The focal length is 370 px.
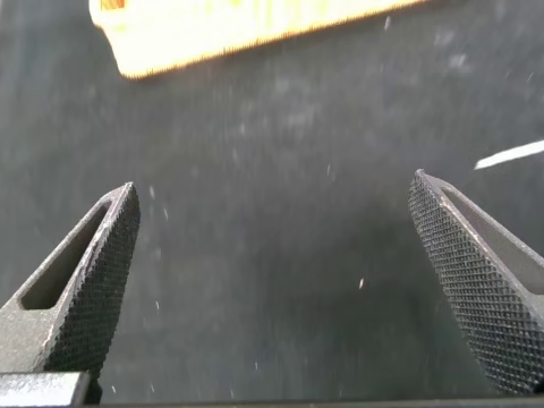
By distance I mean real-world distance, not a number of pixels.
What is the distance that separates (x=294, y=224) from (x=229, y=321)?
0.088 m

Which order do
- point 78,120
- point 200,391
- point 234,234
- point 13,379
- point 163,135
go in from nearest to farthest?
point 13,379 → point 200,391 → point 234,234 → point 163,135 → point 78,120

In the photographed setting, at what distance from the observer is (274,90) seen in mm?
375

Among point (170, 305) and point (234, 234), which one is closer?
point (170, 305)

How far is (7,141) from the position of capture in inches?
14.65

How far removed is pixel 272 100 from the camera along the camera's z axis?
1.205 ft

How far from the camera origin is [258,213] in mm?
299

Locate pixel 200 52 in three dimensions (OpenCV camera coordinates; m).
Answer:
(-0.081, -0.171, 0.406)

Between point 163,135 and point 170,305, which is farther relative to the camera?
point 163,135

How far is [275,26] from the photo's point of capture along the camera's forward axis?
0.405 metres

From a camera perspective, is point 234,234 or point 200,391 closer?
point 200,391

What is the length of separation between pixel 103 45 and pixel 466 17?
1.379 feet

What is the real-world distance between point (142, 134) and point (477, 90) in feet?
1.055

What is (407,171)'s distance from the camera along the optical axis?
30.9cm

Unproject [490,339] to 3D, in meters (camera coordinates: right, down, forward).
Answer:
(0.050, 0.031, 0.087)

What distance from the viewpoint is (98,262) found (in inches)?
3.49

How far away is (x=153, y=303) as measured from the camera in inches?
10.52

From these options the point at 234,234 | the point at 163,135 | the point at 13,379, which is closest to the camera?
the point at 13,379

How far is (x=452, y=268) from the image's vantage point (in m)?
0.102

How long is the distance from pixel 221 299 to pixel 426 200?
0.608 ft

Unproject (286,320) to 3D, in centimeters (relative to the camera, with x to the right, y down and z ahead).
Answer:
(0.9, 8.0, 25.4)

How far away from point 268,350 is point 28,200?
26.1 centimetres

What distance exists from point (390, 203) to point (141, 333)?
0.212 metres
